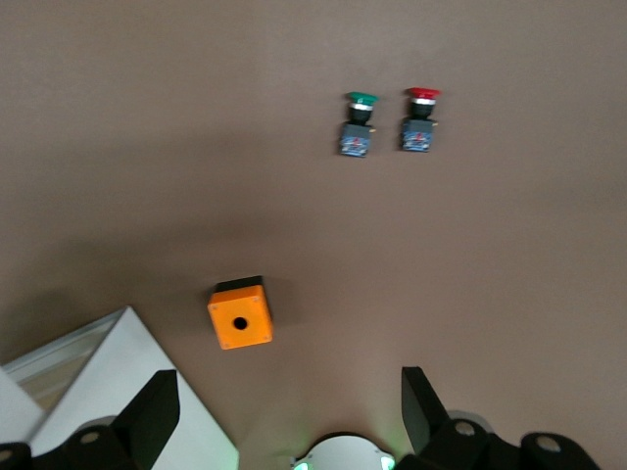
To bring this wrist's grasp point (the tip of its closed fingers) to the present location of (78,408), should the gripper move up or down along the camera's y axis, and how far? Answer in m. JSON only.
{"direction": "down", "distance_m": 0.127}

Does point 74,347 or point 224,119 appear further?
point 74,347

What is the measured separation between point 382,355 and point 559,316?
0.305 m

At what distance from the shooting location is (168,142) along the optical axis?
1.654 feet

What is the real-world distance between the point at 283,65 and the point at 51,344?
1.779 feet

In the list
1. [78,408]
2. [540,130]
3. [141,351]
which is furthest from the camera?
[141,351]

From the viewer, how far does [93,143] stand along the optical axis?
50.0cm

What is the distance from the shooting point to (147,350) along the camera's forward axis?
57.1 cm

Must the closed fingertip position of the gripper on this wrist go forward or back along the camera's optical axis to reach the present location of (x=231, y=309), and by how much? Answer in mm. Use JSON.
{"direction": "forward", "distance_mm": 363}

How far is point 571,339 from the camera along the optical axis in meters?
0.649

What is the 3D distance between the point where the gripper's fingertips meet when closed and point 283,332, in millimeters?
466

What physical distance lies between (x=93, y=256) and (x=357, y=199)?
395mm

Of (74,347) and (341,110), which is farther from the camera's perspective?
(74,347)

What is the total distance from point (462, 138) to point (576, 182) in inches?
7.48

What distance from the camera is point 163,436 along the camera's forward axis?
13.2 cm

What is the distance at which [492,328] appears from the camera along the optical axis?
2.079 feet

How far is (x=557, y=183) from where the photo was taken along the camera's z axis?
0.548m

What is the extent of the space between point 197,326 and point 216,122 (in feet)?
1.043

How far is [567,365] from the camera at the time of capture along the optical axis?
2.196 ft

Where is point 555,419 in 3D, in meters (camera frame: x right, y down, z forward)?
(0.457, 0.349, 0.714)

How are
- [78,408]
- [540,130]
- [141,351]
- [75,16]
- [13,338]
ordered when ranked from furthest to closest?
[13,338] → [141,351] → [540,130] → [75,16] → [78,408]

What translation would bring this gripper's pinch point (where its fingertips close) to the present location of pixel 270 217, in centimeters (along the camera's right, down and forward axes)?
(-5.4, -8.7, 38.4)

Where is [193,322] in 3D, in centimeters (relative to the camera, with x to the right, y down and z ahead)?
(-19.5, 13.7, 60.2)

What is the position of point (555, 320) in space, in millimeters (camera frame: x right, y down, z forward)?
(405, 142, 634)

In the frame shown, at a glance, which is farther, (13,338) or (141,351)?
(13,338)

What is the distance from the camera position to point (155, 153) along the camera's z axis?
508 mm

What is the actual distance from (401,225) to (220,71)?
12.73 inches
